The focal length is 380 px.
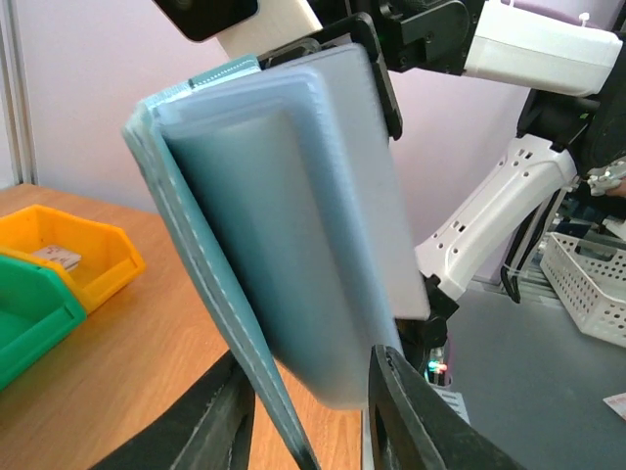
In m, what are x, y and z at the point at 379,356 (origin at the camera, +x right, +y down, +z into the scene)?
(0.015, 0.028, 0.085)

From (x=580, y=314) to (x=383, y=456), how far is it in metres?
0.754

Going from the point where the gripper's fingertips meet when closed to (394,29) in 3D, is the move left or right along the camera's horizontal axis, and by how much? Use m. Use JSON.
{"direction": "right", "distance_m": 0.054}

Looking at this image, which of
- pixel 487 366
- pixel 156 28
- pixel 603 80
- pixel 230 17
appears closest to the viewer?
pixel 230 17

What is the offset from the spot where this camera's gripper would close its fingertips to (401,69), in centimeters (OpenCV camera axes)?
(6.2, -14.5, 16.5)

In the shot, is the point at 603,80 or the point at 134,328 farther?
the point at 134,328

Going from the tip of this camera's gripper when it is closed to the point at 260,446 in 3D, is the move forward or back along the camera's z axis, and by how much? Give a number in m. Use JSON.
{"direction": "forward", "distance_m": 0.283}

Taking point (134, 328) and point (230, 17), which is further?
point (134, 328)

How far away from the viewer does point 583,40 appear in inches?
12.77

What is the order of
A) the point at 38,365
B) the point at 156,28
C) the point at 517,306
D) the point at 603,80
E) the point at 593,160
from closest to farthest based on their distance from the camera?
the point at 603,80 → the point at 593,160 → the point at 38,365 → the point at 156,28 → the point at 517,306

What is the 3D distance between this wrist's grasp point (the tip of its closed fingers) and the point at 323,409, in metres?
0.378

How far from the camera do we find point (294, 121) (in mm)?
75

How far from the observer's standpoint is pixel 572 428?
0.471 meters

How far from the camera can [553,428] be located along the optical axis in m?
0.464

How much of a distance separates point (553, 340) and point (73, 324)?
706 mm

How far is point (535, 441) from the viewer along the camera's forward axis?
0.443 meters

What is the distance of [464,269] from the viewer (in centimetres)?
41.9

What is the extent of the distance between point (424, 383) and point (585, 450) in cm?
52.9

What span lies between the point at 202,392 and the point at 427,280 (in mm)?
384

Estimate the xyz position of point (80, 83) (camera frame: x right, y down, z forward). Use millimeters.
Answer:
(-425, -275, 703)

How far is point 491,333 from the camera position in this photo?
0.616 metres

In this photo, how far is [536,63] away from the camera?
0.319 metres

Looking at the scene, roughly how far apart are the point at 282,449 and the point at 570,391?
418mm

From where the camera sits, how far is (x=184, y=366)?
1.467 ft

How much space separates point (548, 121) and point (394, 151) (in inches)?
12.09

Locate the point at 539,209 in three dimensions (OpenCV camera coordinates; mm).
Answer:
(416, -42, 688)
